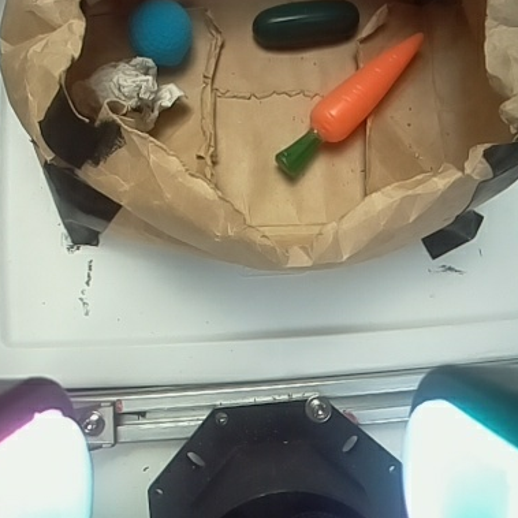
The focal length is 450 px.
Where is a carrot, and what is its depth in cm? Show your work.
Pixel: (356, 100)
Edge pixels: (278, 164), (419, 47)
Apparent span = sqrt((419 - 278)^2 + (164 - 47)^2) = 183 px
Physical span: about 12.1 cm
Distance from the camera = focal length * physical span / apparent span = 450 * 12.1 / 183 = 29.8 cm
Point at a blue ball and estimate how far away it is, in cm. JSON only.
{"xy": [161, 28], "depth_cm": 27.9}
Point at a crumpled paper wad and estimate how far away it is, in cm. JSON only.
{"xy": [126, 88], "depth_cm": 27.4}
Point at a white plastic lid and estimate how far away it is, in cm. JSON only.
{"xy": [261, 312], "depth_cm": 30.1}
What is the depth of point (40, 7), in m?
0.214
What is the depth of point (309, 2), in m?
0.293
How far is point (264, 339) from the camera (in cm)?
29.9
